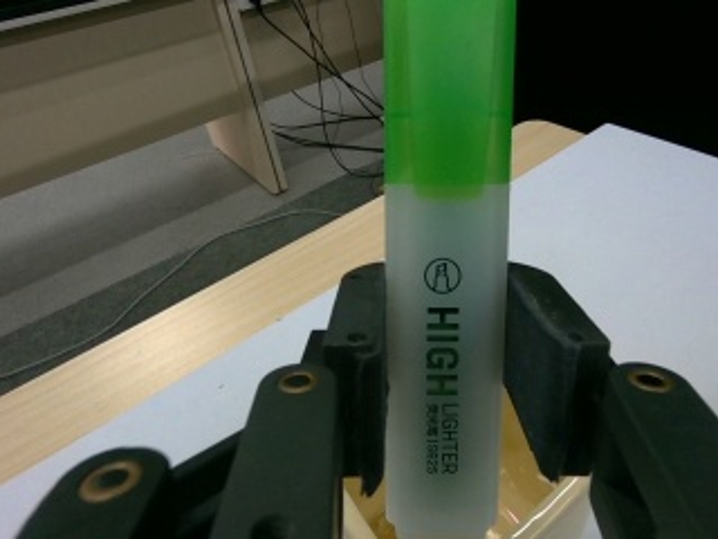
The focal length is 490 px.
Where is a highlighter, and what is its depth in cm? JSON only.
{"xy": [452, 37], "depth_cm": 7.7}
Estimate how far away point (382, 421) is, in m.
0.077
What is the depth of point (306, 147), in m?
2.174
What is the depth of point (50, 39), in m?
1.247
